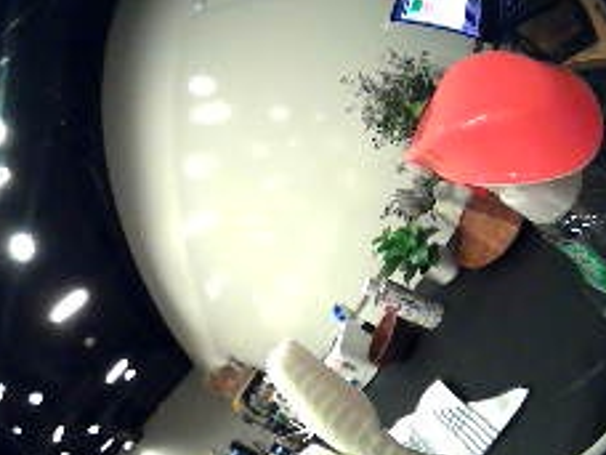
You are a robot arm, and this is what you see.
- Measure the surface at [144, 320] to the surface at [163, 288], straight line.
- It comes to 1637 mm.
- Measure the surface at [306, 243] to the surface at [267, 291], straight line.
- It comes to 519 mm.
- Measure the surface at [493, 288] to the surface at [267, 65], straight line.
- It comes to 951 mm.
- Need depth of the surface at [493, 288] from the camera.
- The surface at [493, 288] sits about 275 mm away.
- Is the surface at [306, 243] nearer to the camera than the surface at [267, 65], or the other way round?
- The surface at [267, 65] is in front.
